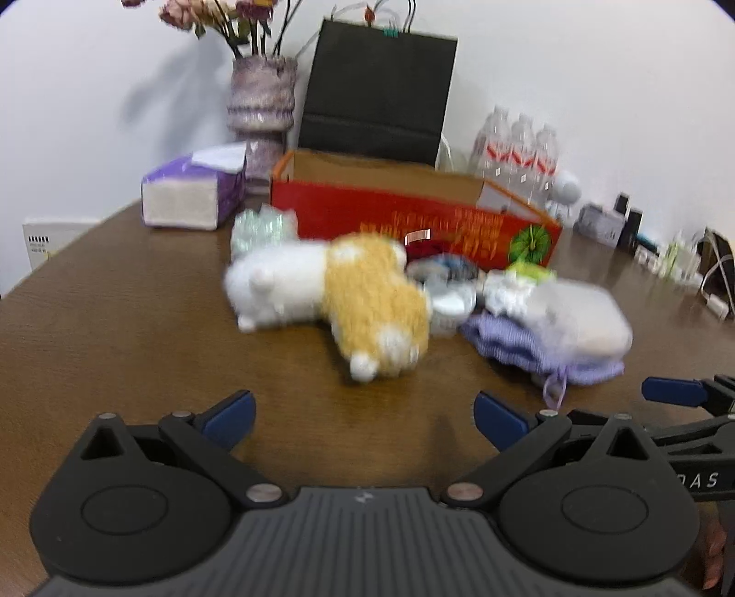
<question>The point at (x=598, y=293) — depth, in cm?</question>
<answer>24.1</answer>
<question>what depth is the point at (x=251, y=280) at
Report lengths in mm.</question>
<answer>200</answer>
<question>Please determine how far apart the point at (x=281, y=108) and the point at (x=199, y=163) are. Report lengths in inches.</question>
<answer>11.4</answer>
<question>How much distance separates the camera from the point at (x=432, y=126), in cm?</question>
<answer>54.7</answer>
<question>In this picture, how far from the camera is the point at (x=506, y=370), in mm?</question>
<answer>225</answer>
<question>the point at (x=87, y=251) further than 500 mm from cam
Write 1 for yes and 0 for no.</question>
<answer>0</answer>
